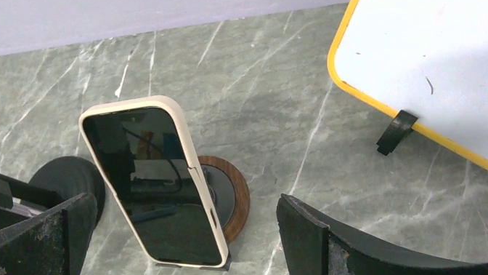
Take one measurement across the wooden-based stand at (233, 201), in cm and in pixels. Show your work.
Actual size ≈ 7.2 cm
Edge pixels: (218, 157), (242, 228)
Size in the image = √((242 − 218)² + (228 − 157)²) = 75 px
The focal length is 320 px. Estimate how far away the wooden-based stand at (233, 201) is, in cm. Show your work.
Depth = focal length × actual size / size in the image = 320 × 7.2 / 75 = 30.7 cm
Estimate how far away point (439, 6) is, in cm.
20.1
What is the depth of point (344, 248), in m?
0.082
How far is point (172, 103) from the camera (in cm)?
18.8
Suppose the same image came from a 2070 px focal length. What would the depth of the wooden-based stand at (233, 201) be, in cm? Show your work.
Depth = focal length × actual size / size in the image = 2070 × 7.2 / 75 = 198.7 cm
